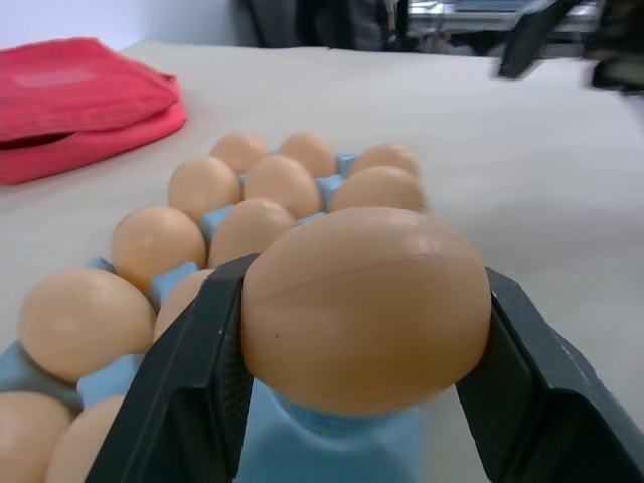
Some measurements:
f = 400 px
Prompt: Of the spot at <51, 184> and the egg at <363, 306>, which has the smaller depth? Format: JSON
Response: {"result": "egg at <363, 306>"}

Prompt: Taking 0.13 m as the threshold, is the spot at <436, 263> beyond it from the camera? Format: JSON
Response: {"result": false}

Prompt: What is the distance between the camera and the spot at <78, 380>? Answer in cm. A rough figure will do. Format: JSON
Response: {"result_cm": 14}

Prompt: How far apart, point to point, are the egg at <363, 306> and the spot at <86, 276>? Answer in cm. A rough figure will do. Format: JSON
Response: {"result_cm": 13}

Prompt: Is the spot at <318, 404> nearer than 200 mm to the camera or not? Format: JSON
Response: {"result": true}

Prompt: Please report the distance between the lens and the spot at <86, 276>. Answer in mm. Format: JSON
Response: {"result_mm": 150}

